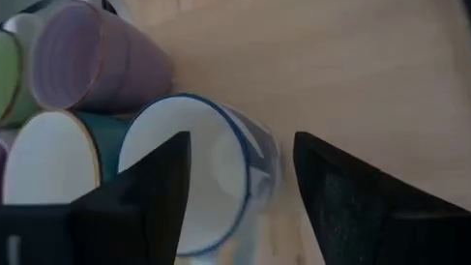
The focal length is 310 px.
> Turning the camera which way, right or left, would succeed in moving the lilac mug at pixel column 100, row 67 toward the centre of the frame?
Left.
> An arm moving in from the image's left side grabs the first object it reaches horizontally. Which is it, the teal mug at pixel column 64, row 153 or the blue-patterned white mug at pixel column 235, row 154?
The teal mug.
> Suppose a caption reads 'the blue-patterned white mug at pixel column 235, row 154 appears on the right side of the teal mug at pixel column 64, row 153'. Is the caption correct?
Yes.
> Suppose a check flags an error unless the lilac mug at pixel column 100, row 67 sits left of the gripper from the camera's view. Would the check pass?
Yes.
